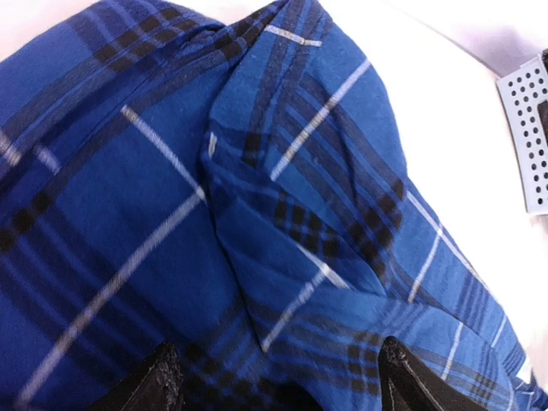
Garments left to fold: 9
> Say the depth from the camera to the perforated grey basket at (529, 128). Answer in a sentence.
The estimated depth of the perforated grey basket at (529, 128) from the camera is 28.2 centimeters.
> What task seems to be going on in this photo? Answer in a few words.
Handling a plaid cloth item
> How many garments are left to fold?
There are 9 garments left to fold.
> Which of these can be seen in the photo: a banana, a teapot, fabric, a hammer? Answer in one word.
Fabric
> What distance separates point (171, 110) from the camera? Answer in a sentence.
The estimated depth of point (171, 110) from the camera is 12.6 centimeters.
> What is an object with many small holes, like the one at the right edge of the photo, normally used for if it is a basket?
A basket is normally used for holding or storing things.
